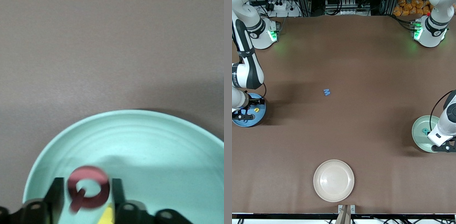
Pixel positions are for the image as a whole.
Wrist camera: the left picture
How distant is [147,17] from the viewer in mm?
182

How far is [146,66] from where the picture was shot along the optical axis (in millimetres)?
184

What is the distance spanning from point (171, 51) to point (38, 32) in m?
0.12

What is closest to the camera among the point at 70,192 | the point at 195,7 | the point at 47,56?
the point at 70,192

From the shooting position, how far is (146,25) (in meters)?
0.18

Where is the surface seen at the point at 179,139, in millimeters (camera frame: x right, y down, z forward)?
(52, 21, 167)

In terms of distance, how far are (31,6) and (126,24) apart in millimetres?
94

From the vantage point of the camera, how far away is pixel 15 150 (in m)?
0.21

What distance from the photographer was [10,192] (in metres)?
0.22

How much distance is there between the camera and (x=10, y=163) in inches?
8.50

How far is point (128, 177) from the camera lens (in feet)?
0.61

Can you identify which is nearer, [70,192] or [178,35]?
[70,192]

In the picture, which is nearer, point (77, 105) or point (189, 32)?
point (189, 32)

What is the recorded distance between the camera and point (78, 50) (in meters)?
0.20

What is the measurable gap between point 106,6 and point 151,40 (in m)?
0.05

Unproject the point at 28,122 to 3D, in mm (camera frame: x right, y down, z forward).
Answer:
(-84, 10, 209)

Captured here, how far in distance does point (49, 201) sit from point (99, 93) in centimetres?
10.3
